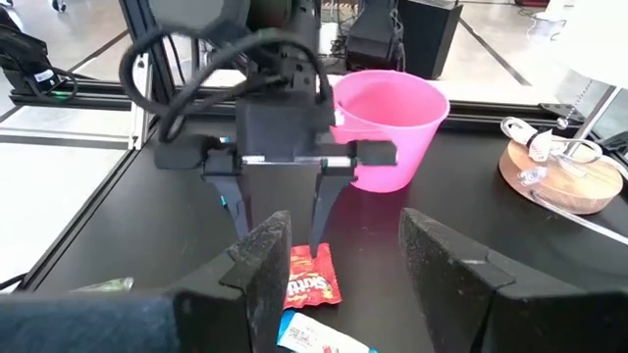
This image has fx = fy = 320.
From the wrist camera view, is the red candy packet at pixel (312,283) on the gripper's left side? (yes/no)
Yes

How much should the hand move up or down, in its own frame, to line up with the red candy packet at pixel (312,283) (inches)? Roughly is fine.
Go 6 in down.

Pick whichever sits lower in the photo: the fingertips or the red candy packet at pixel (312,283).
In the photo, the red candy packet at pixel (312,283) appears lower than the fingertips.

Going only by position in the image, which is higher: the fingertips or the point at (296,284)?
The fingertips are higher in the image.

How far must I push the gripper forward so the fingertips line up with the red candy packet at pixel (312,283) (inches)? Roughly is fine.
It's 6 in.

